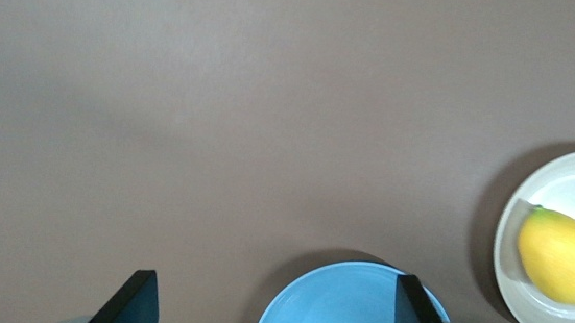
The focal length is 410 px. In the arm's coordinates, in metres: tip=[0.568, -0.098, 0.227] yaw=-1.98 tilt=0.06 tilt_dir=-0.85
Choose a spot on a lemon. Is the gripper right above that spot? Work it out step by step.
Lemon: pixel (561, 255)
Spot straight below the gripper: (286, 197)
Error right in the image ≈ 0.240 m
Error up in the image ≈ -0.048 m
Image right, in the arm's axes = (cos(yaw), sin(yaw)) = (cos(-1.98), sin(-1.98)) = (-0.398, -0.917)
Image up, in the arm's axes = (-sin(yaw), cos(yaw)) = (0.917, -0.398)
Move = error right × image right + error up × image up = 0.240 × (-0.398, -0.917) + (-0.048) × (0.917, -0.398) = (-0.140, -0.201) m
New position = tip + move = (0.568, -0.098) + (-0.140, -0.201) = (0.428, -0.299) m
Length of the move = √((-0.140)² + (-0.201)²) = 0.245 m
Lined up (within 0.02 m)? 0.245 ≥ 0.02, so no
